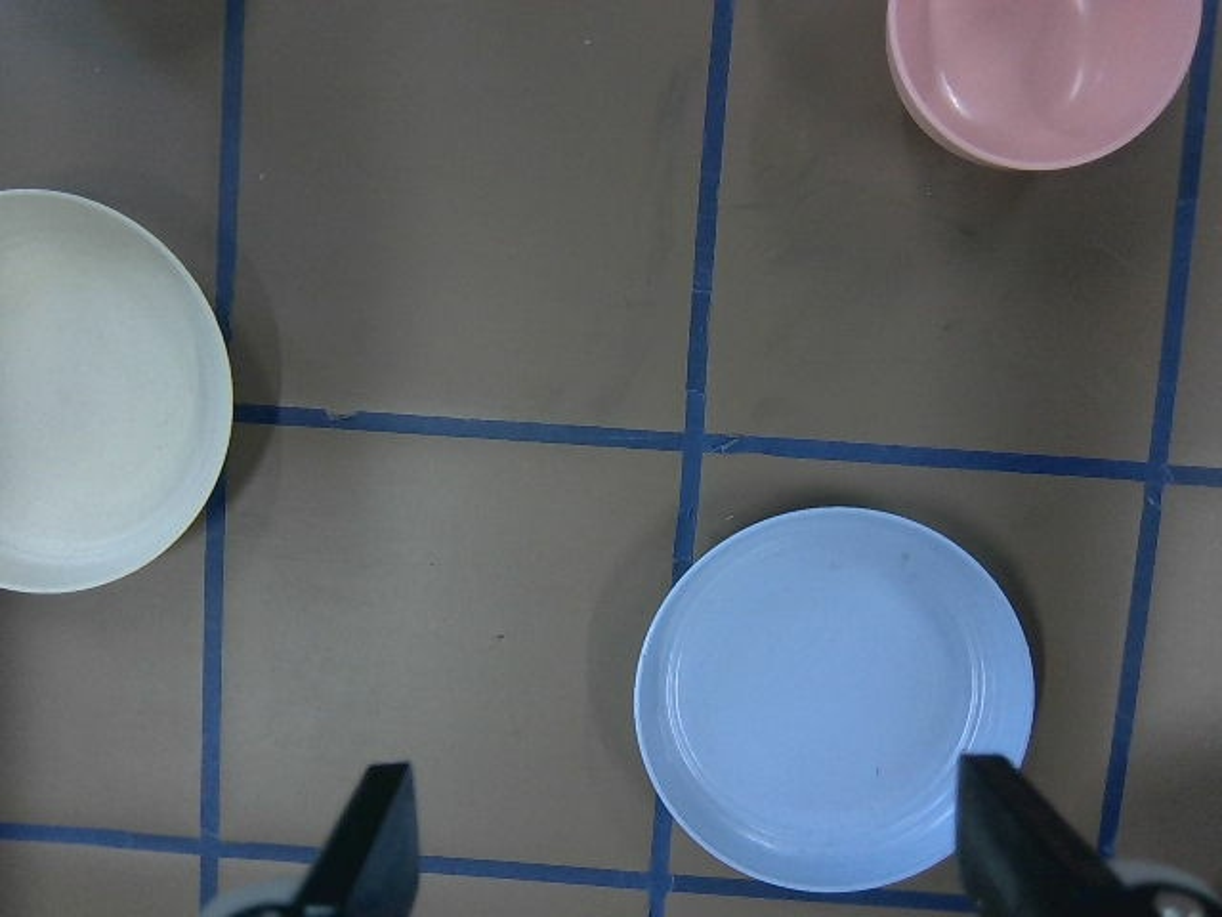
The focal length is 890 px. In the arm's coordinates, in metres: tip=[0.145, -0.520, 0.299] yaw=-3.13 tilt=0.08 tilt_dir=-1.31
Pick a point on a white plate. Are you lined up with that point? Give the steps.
White plate: at (833, 654)
Going straight down, the gripper lands at: (652, 551)
Error right in the picture ≈ 0.094 m
Error up in the picture ≈ -0.056 m
Picture right, in the arm's axes = (cos(yaw), sin(yaw)) = (cos(-3.13), sin(-3.13)) = (-1.000, -0.012)
Picture up, in the arm's axes = (-sin(yaw), cos(yaw)) = (0.012, -1.000)
Move = error right × picture right + error up × picture up = 0.094 × (-1.000, -0.012) + (-0.056) × (0.012, -1.000) = (-0.095, 0.055) m
New position = tip + move = (0.145, -0.520) + (-0.095, 0.055) = (0.050, -0.465) m
Length of the move = √((-0.095)² + 0.055²) = 0.110 m
Lined up (within 0.02 m)? 0.110 ≥ 0.02, so no
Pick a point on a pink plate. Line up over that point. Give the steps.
Pink plate: at (1020, 85)
Going straight down, the gripper lands at: (652, 551)
Error right in the picture ≈ 0.186 m
Error up in the picture ≈ 0.229 m
Picture right, in the arm's axes = (cos(yaw), sin(yaw)) = (cos(-3.13), sin(-3.13)) = (-1.000, -0.012)
Picture up, in the arm's axes = (-sin(yaw), cos(yaw)) = (0.012, -1.000)
Move = error right × picture right + error up × picture up = 0.186 × (-1.000, -0.012) + 0.229 × (0.012, -1.000) = (-0.183, -0.231) m
New position = tip + move = (0.145, -0.520) + (-0.183, -0.231) = (-0.038, -0.751) m
Length of the move = √((-0.183)² + (-0.231)²) = 0.295 m
Already lined up (within 0.02 m)? 0.295 ≥ 0.02, so no
